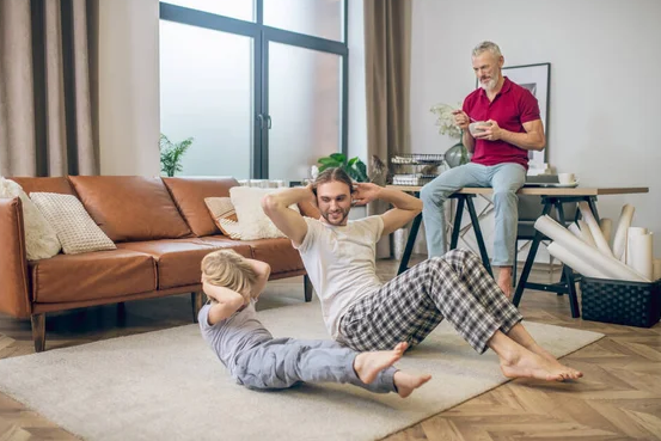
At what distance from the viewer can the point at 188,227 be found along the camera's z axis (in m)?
3.90

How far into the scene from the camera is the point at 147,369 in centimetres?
246

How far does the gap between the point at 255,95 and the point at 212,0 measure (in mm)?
793

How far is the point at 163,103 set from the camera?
15.6 ft

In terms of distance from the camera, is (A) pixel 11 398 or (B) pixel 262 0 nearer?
(A) pixel 11 398

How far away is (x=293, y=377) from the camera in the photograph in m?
2.06

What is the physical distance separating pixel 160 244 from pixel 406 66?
12.0 feet

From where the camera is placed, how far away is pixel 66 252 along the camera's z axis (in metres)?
3.01

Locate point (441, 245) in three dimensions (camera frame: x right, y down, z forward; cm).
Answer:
(61, 14, 362)

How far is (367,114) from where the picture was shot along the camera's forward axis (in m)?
5.92

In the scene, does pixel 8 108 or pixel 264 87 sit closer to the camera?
pixel 8 108

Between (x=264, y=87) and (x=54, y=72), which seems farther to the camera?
(x=264, y=87)

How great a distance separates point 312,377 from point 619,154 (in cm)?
405

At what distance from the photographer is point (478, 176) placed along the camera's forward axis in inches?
144

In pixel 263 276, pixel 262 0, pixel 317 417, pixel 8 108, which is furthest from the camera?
pixel 262 0

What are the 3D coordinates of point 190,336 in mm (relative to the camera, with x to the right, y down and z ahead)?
(-638, 529, 2994)

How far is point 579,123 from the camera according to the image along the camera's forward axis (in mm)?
5331

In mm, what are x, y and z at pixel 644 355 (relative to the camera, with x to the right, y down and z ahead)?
(1319, 567, 2750)

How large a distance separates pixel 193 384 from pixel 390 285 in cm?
77

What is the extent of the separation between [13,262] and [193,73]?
2654 millimetres

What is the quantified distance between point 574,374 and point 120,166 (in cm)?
310

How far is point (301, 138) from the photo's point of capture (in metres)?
5.85

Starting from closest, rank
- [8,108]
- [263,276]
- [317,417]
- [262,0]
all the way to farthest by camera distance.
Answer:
[317,417]
[263,276]
[8,108]
[262,0]
